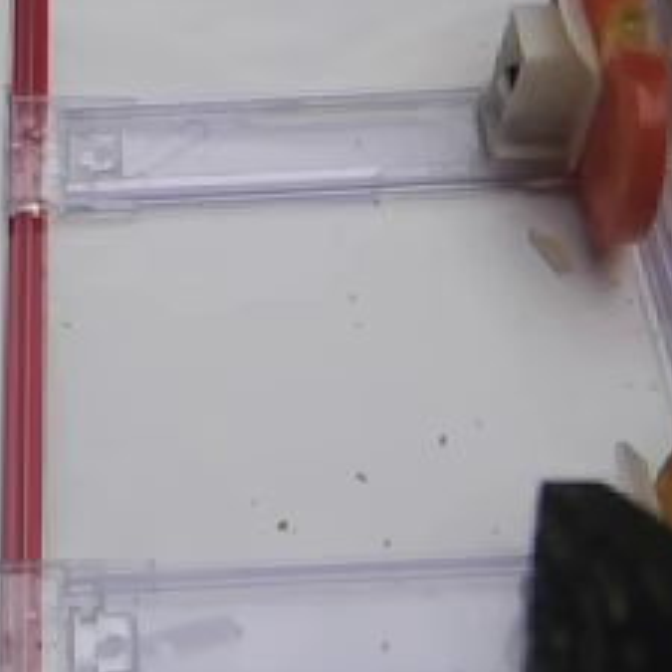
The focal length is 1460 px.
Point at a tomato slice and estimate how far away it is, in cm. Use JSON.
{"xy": [625, 147], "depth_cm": 34.4}
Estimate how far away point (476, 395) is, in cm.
36.4
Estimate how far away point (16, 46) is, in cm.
43.3
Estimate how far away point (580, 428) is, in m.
0.357
